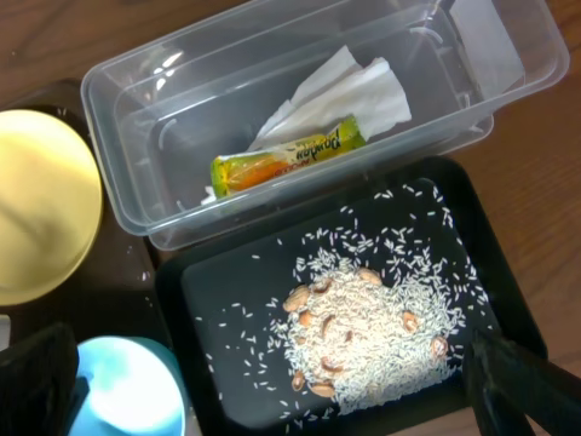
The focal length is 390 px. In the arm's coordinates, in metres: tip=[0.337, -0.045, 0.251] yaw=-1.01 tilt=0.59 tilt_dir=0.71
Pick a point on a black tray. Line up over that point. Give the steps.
Black tray: pixel (213, 277)
Going straight down, the gripper lands at: (296, 301)
Offset right in the image ≈ -0.075 m
Offset up in the image ≈ 0.020 m
Image right, in the arm's axes = (cos(yaw), sin(yaw)) = (cos(-1.01), sin(-1.01)) = (0.532, -0.847)
Image up, in the arm's axes = (-sin(yaw), cos(yaw)) = (0.847, 0.532)
Move = offset right * image right + offset up * image up = -0.075 * (0.532, -0.847) + 0.020 * (0.847, 0.532) = (-0.023, 0.074) m
Goal = tip + move = (0.337, -0.045) + (-0.023, 0.074) = (0.314, 0.029) m
Length of the move = sqrt((-0.023)^2 + 0.074^2) = 0.077 m
Lined up to begin with (within 0.02 m)? 0.077 >= 0.02, so no
